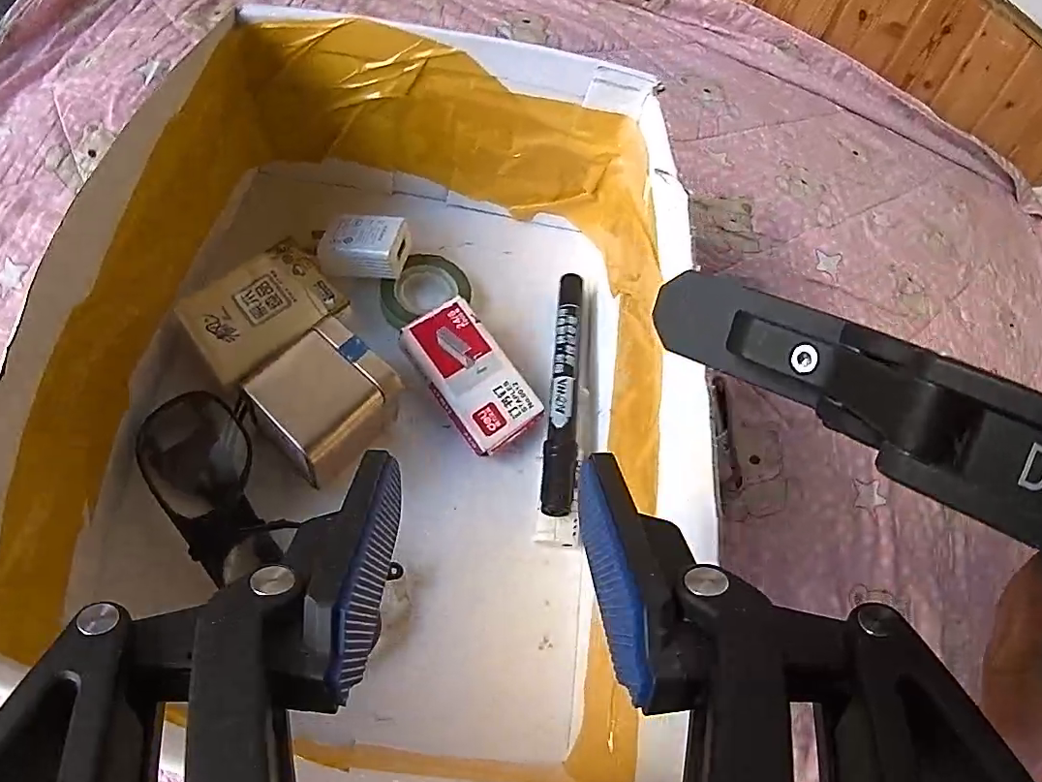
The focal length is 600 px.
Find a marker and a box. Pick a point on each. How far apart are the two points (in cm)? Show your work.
Marker: pixel (560, 454), depth ≈ 26.8 cm
Box: pixel (489, 402), depth ≈ 27.6 cm
Gap across the image ≈ 4.0 cm
Depth gap = 27.6 − 26.8 = 0.8 cm
Total distance = √(gap across the image² + depth gap²) = √(4.0² + 0.8²) = 4.1 cm
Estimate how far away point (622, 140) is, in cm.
30.7
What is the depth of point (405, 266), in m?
0.321
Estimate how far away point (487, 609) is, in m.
0.239
